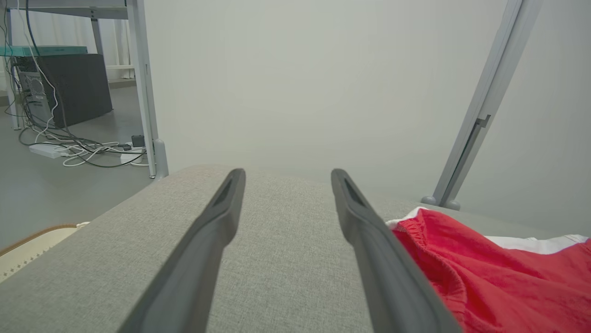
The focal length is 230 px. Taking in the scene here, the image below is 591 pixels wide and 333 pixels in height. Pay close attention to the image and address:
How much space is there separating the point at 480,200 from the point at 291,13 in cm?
76.3

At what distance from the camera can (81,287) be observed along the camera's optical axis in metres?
0.21

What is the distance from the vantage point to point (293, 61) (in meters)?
0.65

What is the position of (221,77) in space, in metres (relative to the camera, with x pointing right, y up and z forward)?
(-0.233, 0.265, 0.725)

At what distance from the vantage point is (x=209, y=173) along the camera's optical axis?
1.496 feet

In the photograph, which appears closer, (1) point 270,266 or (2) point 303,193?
(1) point 270,266

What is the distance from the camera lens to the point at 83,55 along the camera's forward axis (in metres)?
1.49

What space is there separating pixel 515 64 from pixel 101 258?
0.86 m

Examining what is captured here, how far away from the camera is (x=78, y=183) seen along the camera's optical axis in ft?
3.54

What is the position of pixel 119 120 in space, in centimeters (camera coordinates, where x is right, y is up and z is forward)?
(-141.7, 32.5, 181.7)

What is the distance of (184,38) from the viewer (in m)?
0.71

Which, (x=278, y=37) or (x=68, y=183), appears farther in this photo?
(x=68, y=183)

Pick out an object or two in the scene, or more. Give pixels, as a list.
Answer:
- garment (498, 273)

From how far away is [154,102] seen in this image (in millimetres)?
835

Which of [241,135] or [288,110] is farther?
[241,135]

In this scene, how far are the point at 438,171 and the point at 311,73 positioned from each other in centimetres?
46.5

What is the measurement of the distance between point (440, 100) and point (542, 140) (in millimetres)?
283

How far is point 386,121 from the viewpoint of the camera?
0.65 meters
